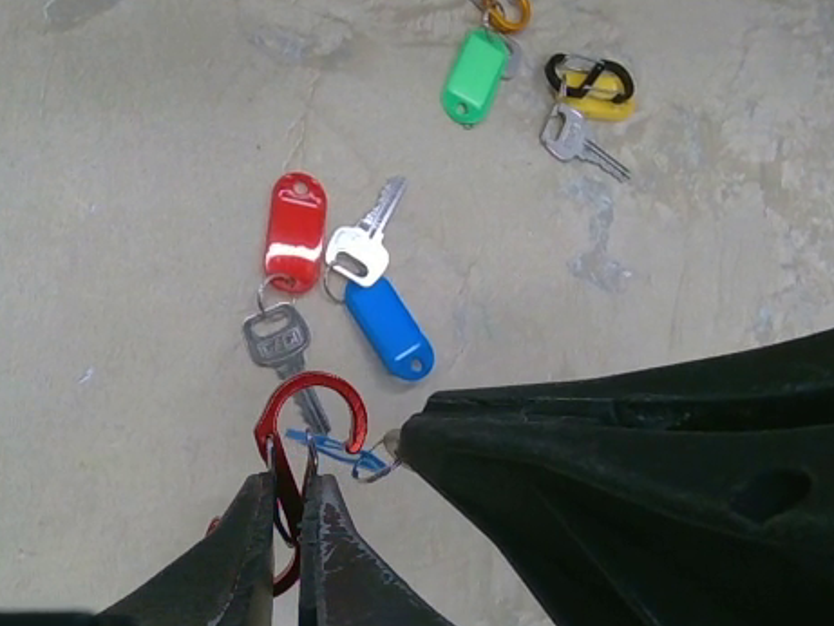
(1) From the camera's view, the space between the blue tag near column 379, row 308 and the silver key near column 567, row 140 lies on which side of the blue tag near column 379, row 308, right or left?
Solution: Right
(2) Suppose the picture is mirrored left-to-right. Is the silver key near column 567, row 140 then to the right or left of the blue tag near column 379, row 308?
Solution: Left
